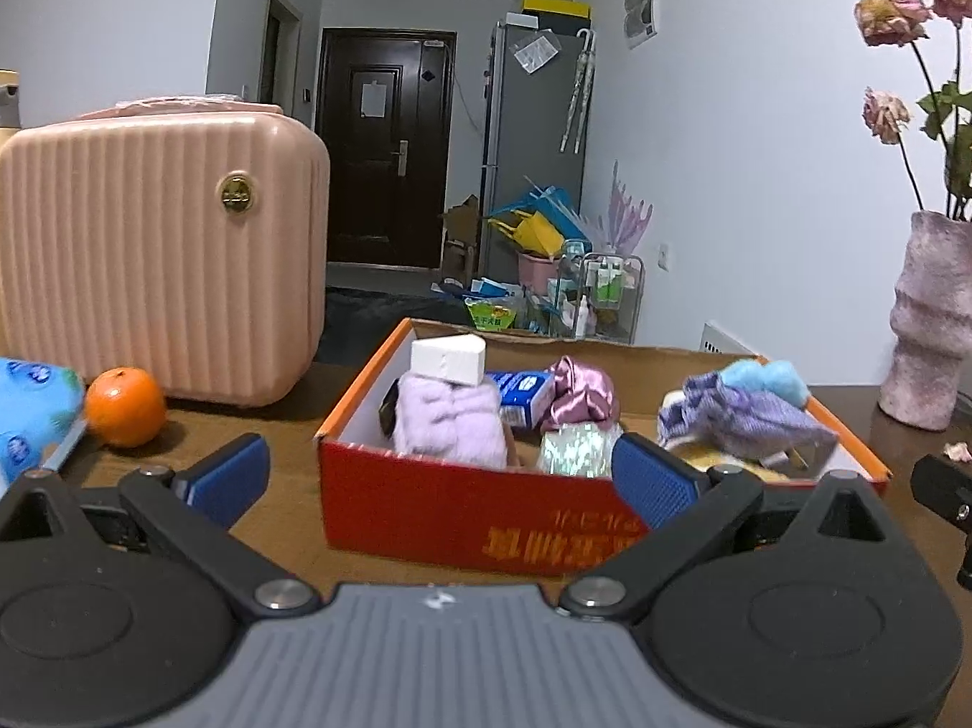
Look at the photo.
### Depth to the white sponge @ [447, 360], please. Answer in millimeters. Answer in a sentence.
The distance from the camera to the white sponge @ [447, 360] is 301 millimeters.

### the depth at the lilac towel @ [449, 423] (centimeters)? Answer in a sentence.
The lilac towel @ [449, 423] has a depth from the camera of 27.3 centimeters.

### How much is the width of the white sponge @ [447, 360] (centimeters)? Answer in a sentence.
To grasp the white sponge @ [447, 360], the gripper must open about 2.6 centimeters.

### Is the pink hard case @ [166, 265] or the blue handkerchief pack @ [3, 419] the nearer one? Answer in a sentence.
From the camera's viewpoint, the closer of the pink hard case @ [166, 265] and the blue handkerchief pack @ [3, 419] is the blue handkerchief pack.

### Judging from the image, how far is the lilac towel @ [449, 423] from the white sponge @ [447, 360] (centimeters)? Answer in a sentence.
The direct distance between the lilac towel @ [449, 423] and the white sponge @ [447, 360] works out to 4.1 centimeters.

